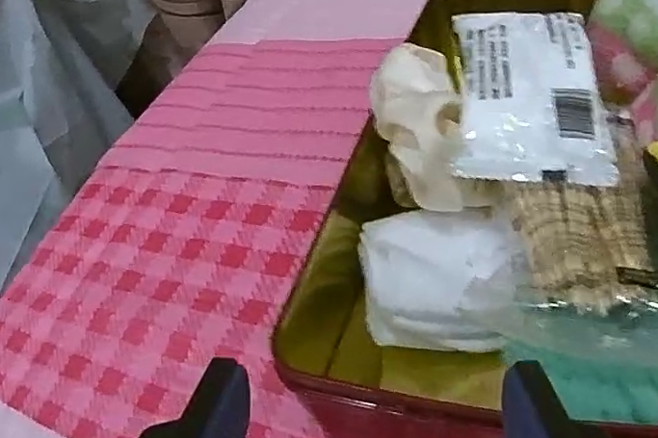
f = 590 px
Relative to the white cloth at (x=434, y=270), is steering to the right a move toward or away from it?
Toward
To move the white cloth at (x=434, y=270) closer to the middle of the picture, which way would it have to go, right or left?
Left
